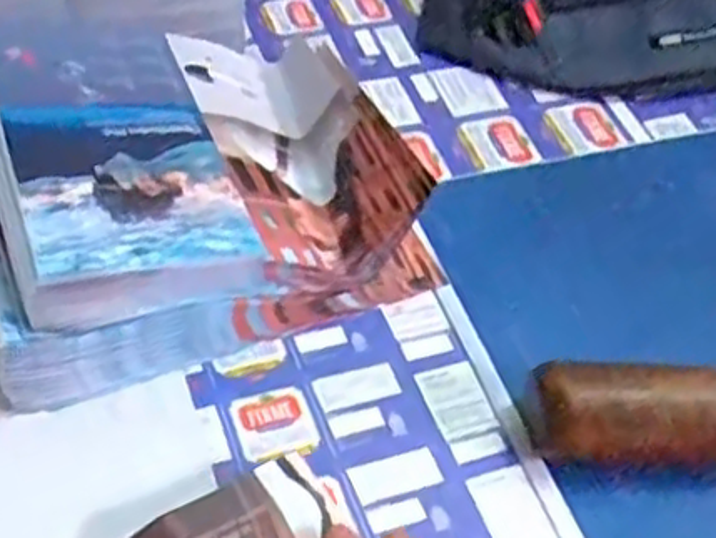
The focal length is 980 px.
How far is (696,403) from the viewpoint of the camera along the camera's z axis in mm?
427

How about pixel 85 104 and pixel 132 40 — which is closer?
pixel 85 104

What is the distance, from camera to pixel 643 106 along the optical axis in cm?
62.3

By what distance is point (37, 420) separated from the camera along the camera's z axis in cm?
43.1

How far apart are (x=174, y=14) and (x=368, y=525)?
1.002ft

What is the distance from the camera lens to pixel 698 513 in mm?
439

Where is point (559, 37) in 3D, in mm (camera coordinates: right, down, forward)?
(126, -145, 621)

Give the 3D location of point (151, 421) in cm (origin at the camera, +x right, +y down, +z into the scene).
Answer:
(-9.4, 6.9, 43.9)

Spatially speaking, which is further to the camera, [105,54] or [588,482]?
[105,54]

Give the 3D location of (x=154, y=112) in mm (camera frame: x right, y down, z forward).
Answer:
(-101, -78, 483)

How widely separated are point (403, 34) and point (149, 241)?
0.930 ft

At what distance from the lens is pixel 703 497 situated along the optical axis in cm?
44.5

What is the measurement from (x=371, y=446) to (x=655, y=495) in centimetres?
12.7

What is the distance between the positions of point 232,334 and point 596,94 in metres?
0.30

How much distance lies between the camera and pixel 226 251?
43.2 centimetres

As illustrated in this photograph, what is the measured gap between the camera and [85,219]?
1.382 feet

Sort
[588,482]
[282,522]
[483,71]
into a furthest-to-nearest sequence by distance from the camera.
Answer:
[483,71] → [588,482] → [282,522]

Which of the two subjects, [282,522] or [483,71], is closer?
[282,522]

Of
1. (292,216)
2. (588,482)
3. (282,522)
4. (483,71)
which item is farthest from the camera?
(483,71)

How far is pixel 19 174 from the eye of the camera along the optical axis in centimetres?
42.9

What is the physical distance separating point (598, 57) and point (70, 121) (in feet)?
1.10

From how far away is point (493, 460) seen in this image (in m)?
0.45

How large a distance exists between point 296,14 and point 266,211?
0.22 metres
